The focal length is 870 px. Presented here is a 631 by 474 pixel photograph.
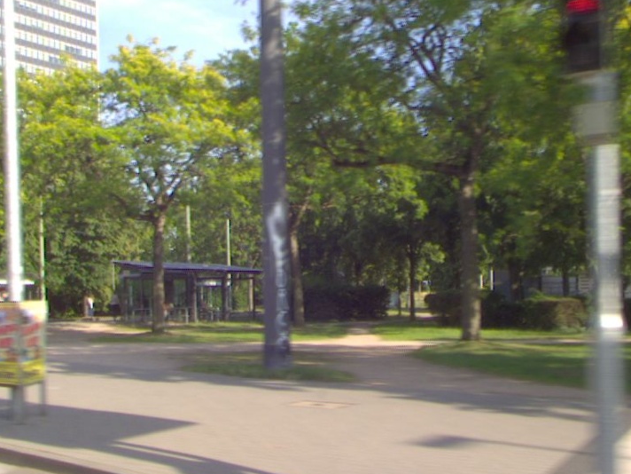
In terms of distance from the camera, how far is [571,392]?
11.9m

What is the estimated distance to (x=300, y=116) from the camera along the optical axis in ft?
69.3

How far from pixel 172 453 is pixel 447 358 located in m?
11.3

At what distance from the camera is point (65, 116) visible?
31584 millimetres

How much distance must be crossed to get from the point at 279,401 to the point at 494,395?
289 centimetres

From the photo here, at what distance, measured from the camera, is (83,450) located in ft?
24.7

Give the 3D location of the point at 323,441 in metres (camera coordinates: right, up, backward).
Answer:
(0.07, -1.87, -8.20)

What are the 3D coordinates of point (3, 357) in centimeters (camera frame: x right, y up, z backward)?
(-338, -125, -915)

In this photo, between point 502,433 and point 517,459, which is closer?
point 517,459

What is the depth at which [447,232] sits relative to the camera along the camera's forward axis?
48.9m

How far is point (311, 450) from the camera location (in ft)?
25.4

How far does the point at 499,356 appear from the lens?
18.3 m

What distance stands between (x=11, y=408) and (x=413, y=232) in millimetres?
38313

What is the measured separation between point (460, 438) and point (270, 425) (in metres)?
1.97

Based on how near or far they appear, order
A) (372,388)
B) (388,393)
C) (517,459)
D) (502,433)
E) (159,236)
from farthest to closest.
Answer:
(159,236) > (372,388) > (388,393) > (502,433) > (517,459)

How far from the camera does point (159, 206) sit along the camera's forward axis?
33.9 m

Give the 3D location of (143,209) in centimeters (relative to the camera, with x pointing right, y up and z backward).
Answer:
(-735, 112, -3674)

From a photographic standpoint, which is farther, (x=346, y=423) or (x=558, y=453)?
(x=346, y=423)

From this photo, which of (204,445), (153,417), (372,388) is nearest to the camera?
(204,445)

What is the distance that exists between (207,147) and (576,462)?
25.1 metres

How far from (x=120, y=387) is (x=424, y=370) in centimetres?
577

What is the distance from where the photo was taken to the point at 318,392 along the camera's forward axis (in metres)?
12.0
